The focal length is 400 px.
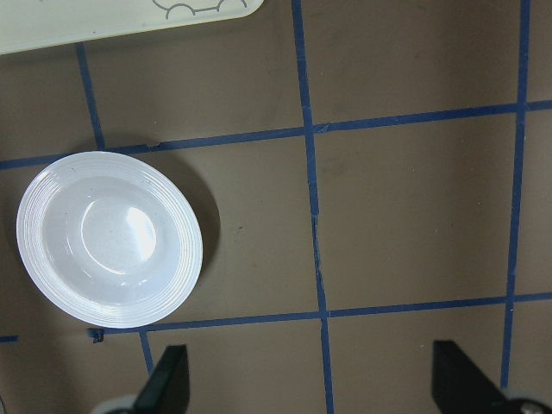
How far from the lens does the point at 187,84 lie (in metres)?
0.45

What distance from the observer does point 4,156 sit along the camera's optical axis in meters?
0.48

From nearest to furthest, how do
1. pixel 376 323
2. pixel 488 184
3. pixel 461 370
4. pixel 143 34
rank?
pixel 461 370, pixel 143 34, pixel 488 184, pixel 376 323

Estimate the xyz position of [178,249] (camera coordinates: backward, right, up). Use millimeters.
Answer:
(-481, -119, -51)

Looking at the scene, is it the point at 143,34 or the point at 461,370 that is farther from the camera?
the point at 143,34

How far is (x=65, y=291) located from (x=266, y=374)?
283mm

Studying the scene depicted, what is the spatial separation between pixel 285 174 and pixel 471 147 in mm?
214

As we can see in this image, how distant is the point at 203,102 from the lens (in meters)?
0.46

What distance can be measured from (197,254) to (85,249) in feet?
0.48

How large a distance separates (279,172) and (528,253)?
1.050 feet

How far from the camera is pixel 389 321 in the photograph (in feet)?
1.72

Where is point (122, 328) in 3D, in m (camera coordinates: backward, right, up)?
(-0.504, -0.196, -0.152)

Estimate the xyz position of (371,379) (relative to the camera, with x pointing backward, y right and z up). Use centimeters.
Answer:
(-54.8, 12.8, -23.7)

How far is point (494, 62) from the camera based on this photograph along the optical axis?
0.43 m

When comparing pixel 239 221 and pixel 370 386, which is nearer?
pixel 239 221

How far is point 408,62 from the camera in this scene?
436 millimetres

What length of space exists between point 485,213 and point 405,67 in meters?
0.20

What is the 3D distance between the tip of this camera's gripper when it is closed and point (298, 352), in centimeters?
40.5

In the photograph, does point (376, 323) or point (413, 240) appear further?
point (376, 323)

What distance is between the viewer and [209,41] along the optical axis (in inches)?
17.24

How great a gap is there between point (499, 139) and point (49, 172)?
511 millimetres

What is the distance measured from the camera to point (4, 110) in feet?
1.53

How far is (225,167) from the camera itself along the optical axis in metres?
0.48

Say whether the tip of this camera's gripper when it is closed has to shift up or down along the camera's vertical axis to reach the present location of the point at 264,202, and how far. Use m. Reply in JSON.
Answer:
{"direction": "up", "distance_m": 0.063}

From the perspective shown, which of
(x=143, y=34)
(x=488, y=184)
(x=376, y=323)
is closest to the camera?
(x=143, y=34)

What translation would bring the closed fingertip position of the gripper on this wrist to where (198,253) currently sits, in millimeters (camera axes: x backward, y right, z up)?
(-314, -105, 3)

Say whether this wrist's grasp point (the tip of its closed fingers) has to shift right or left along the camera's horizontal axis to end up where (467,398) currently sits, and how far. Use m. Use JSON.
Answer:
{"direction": "right", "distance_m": 0.044}
